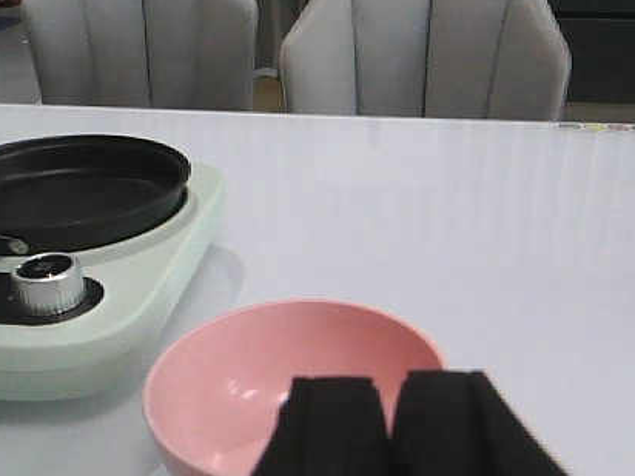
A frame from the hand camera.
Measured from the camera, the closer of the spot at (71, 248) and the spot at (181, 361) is the spot at (181, 361).
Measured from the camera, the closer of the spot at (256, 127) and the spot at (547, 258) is the spot at (547, 258).
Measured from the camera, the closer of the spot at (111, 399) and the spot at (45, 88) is the spot at (111, 399).
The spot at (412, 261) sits 56 cm from the camera.
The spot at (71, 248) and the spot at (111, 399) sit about 9 cm from each other.
